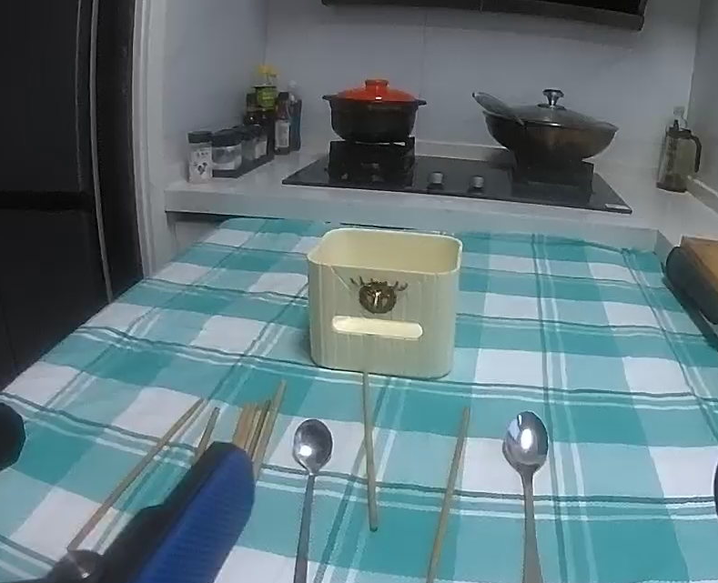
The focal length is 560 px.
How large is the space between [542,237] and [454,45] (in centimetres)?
72.7

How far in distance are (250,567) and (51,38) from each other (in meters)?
1.175

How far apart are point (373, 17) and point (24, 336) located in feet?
4.305

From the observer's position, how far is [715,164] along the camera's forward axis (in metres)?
1.118

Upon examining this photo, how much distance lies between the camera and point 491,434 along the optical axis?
1.653 feet

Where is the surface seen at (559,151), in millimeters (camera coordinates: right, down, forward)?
(423, -304, 1123)

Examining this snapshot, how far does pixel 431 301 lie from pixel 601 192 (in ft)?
2.688

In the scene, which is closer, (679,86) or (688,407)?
(688,407)

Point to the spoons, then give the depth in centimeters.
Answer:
(308,498), 42.6 centimeters

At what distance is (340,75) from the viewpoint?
1533 mm

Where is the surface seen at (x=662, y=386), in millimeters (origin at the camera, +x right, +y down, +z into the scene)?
(335, 111, 556)

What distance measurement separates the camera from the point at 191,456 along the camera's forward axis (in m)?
0.474

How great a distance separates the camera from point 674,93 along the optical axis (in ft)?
4.317

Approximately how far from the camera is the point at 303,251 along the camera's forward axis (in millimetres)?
963

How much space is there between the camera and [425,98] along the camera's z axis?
4.942 ft

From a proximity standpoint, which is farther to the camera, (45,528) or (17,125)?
(17,125)

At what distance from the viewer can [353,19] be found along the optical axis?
1463 mm

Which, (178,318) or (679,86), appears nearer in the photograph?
(178,318)
